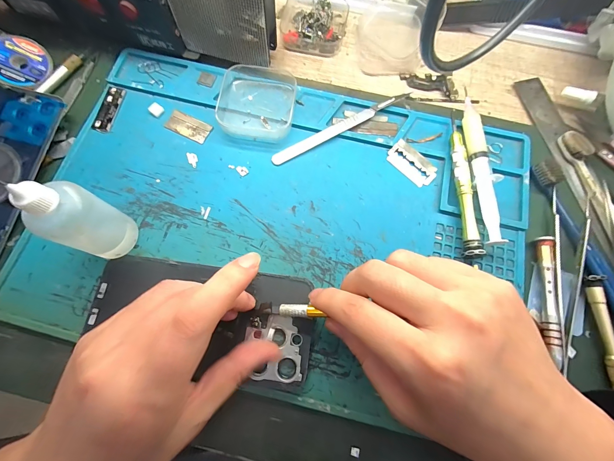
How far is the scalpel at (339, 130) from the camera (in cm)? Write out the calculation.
Endpoints: (271, 163), (411, 92)
Real size ≈ 13.5 cm
Size in the image = √((411 − 271)² + (163 − 92)²) = 157 px
Focal length ≈ 280 px
Depth = focal length × real size / size in the image = 280 × 13.5 / 157 = 24.1 cm
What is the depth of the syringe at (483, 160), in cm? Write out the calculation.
Endpoints: (466, 92), (497, 243)
Real size ≈ 12.6 cm
Size in the image = √((497 − 466)² + (243 − 92)²) = 154 px
Depth = focal length × real size / size in the image = 280 × 12.6 / 154 = 22.9 cm
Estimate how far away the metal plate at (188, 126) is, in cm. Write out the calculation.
Endpoints: (169, 118), (208, 136)
Real size ≈ 3.7 cm
Size in the image = √((208 − 169)² + (136 − 118)²) = 43 px
Depth = focal length × real size / size in the image = 280 × 3.7 / 43 = 24.1 cm
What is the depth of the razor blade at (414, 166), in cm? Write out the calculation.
Endpoints: (392, 146), (432, 181)
Real size ≈ 4.5 cm
Size in the image = √((432 − 392)² + (181 − 146)²) = 53 px
Depth = focal length × real size / size in the image = 280 × 4.5 / 53 = 23.8 cm
